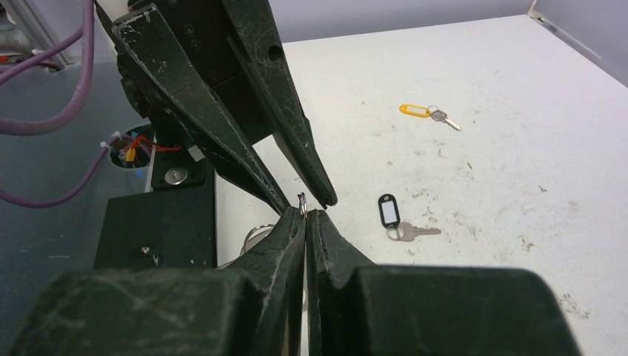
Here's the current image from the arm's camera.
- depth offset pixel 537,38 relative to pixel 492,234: 11.3 inches
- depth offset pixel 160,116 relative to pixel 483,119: -3.5 inches
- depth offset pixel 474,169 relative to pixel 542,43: -8.2 inches
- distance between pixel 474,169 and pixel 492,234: 4.0 inches
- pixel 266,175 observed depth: 6.2 inches
